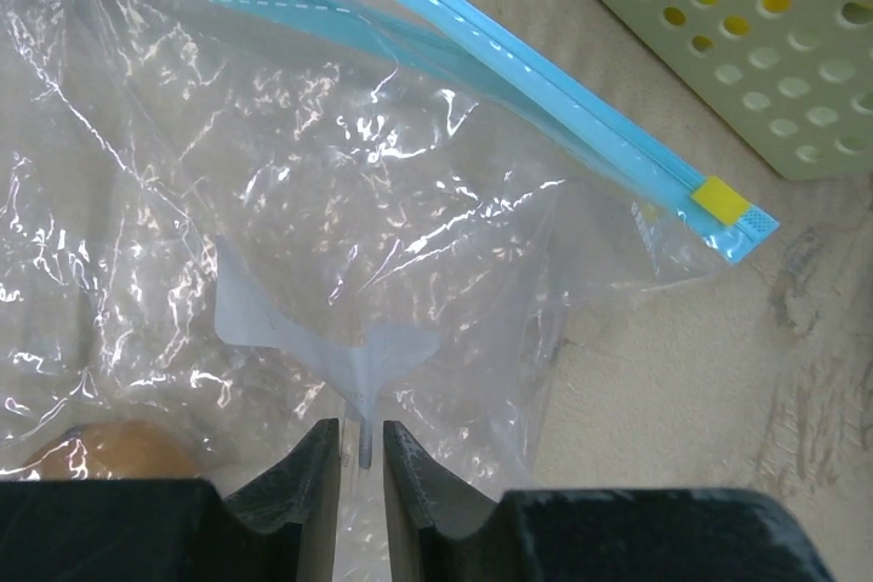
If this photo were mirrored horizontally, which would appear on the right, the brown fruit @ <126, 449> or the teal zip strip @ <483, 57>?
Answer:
The brown fruit.
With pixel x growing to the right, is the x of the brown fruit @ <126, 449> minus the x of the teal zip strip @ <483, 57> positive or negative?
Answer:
Negative.
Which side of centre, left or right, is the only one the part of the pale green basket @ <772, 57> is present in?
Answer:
Right.
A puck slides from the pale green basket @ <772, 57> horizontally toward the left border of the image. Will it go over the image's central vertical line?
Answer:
Yes.
